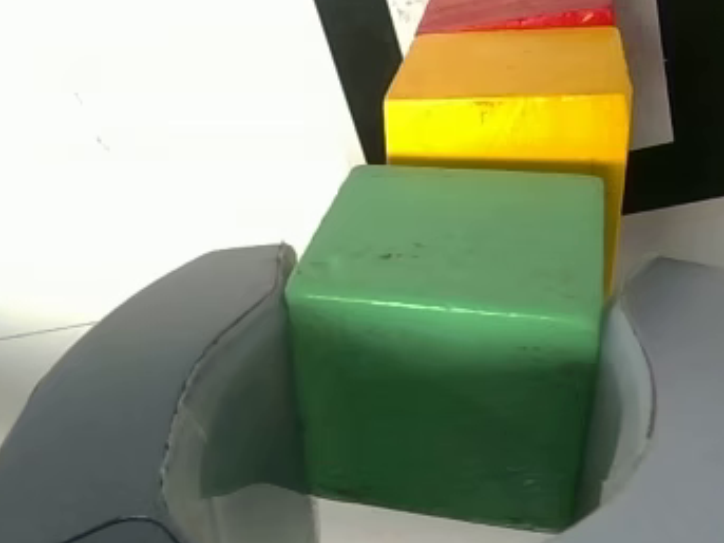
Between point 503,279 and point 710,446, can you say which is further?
point 503,279

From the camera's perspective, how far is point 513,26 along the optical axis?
172 mm

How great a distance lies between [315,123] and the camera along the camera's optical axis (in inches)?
9.23

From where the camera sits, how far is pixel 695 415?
0.076 m

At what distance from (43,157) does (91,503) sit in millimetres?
205

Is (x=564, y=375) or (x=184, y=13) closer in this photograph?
(x=564, y=375)

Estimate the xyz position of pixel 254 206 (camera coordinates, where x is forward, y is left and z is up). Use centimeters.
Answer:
(25.2, 3.3, 2.0)

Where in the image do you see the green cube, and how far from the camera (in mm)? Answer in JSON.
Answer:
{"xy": [452, 341], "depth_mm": 105}

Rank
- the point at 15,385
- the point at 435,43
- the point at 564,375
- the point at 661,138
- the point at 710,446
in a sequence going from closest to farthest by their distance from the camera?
the point at 710,446
the point at 564,375
the point at 435,43
the point at 661,138
the point at 15,385

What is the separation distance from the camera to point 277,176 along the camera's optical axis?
0.245 metres

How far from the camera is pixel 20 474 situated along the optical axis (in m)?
0.079

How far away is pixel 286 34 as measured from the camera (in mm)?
223

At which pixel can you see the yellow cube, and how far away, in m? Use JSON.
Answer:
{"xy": [507, 119], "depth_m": 0.137}

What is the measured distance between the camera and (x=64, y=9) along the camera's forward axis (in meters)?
0.230

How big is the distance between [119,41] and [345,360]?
159mm

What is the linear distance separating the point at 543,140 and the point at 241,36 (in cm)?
11.5

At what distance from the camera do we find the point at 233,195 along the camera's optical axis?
251mm

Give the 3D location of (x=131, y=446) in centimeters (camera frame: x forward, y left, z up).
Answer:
(8.1, 2.3, -1.8)

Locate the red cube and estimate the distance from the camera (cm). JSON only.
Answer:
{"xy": [516, 3], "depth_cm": 18.4}

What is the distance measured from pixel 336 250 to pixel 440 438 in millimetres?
29
